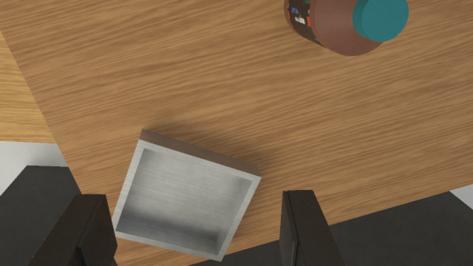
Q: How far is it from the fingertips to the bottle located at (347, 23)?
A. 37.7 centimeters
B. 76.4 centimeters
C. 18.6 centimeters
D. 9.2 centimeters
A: C. 18.6 centimeters
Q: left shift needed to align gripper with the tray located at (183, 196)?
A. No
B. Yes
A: B. Yes
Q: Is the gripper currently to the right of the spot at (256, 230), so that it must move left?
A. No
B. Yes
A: A. No
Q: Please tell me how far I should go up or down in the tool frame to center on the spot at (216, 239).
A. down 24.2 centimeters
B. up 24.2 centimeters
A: A. down 24.2 centimeters
